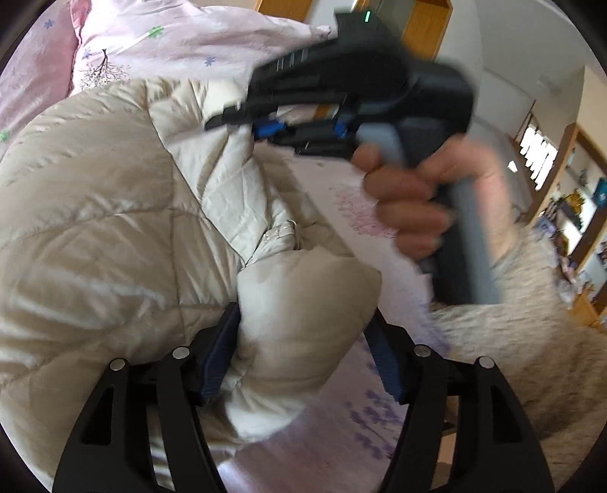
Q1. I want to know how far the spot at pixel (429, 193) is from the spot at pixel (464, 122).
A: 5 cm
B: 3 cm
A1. A: 5 cm

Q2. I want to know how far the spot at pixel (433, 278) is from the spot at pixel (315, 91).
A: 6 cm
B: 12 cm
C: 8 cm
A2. B: 12 cm

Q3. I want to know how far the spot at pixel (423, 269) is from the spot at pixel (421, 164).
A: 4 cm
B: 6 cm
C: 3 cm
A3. B: 6 cm

